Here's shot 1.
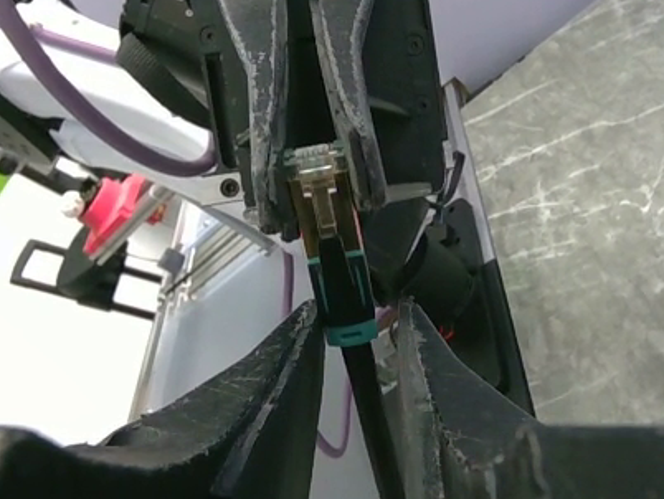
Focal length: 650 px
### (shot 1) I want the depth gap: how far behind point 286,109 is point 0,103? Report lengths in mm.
277 mm

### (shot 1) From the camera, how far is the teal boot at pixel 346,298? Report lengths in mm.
130 mm

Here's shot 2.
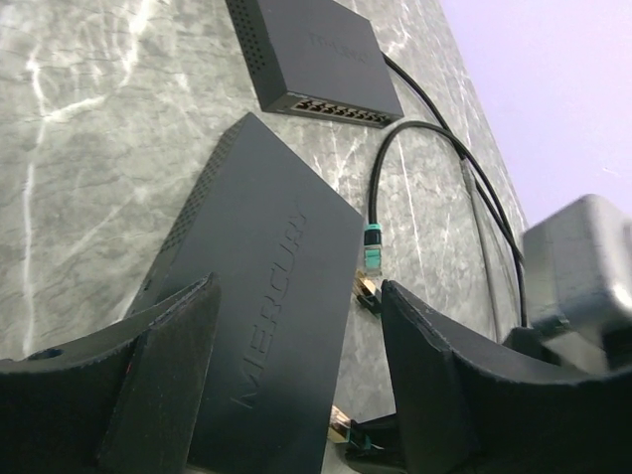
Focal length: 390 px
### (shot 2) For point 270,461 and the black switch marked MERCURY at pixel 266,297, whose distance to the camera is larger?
the black switch marked MERCURY at pixel 266,297

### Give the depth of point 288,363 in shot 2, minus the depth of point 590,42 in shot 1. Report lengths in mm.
-391 mm

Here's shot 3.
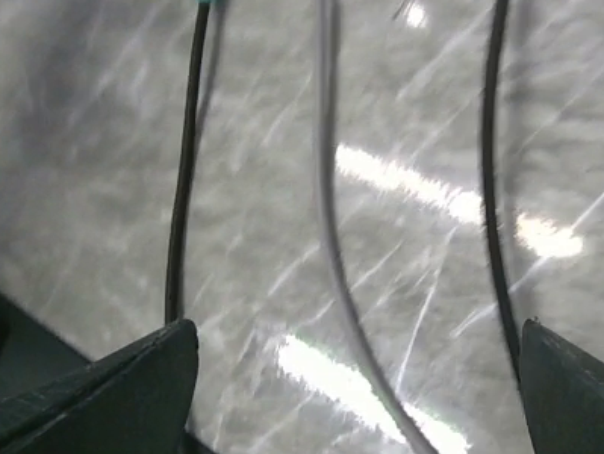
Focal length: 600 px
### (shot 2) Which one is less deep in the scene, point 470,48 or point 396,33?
point 396,33

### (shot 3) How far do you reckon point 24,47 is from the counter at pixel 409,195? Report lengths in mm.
328 mm

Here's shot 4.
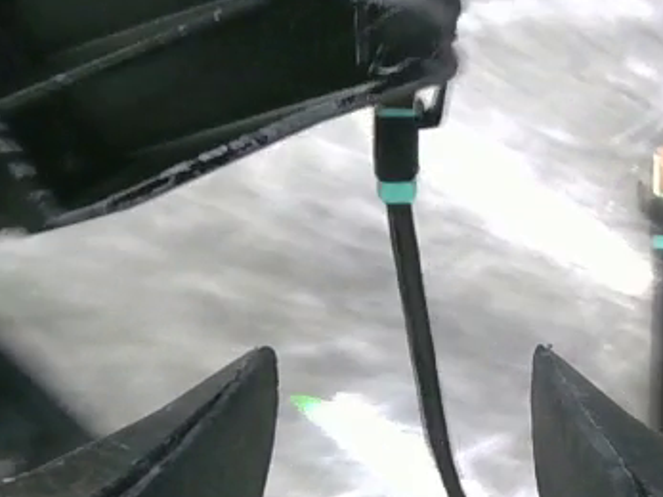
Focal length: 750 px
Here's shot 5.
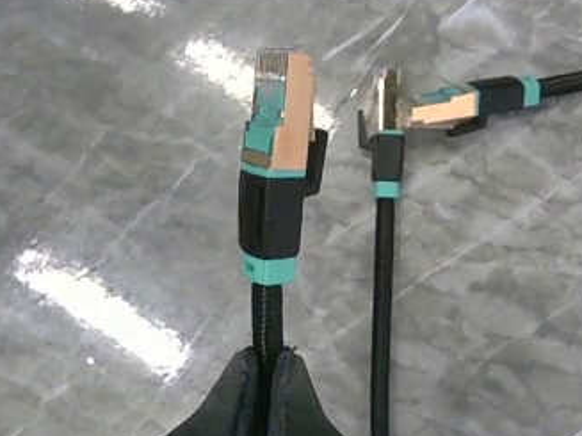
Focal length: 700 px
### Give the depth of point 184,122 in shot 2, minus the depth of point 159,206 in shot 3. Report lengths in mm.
-151 mm

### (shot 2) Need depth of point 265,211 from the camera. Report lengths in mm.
192 mm

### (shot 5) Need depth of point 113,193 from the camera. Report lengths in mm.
250 mm

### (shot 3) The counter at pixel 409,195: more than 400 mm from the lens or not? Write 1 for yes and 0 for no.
0

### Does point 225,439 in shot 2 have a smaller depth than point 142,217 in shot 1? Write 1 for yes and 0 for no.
1

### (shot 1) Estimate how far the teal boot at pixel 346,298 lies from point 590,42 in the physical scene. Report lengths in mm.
528 mm

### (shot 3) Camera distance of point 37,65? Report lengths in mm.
447 mm

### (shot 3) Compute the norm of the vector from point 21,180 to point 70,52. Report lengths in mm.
93 mm

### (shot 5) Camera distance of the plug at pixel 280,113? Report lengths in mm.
127 mm

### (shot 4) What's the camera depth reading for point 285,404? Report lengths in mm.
349 mm

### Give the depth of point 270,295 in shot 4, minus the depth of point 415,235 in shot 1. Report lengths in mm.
-60 mm

